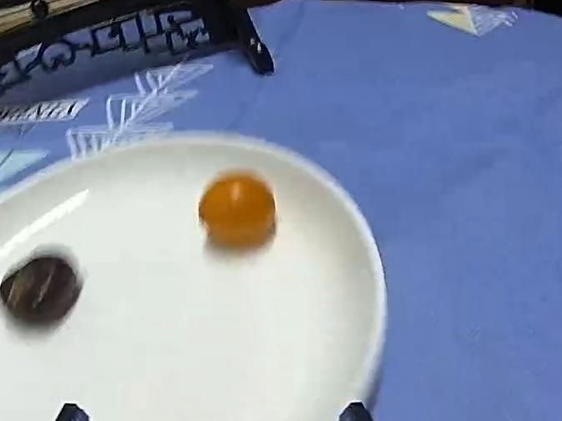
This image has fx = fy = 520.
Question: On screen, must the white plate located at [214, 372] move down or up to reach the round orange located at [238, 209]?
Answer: up

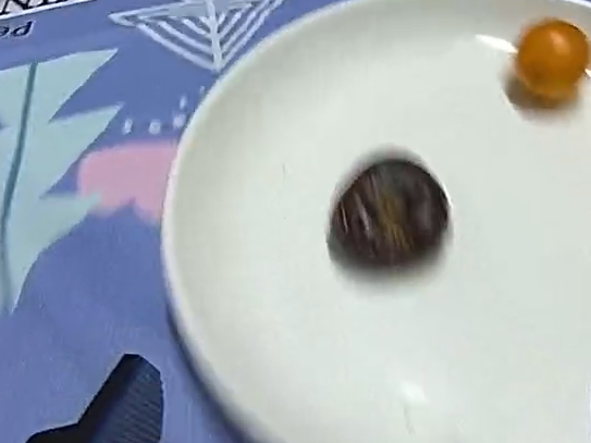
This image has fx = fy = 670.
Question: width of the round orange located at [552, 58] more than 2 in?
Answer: no

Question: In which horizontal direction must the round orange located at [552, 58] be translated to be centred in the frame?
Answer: left

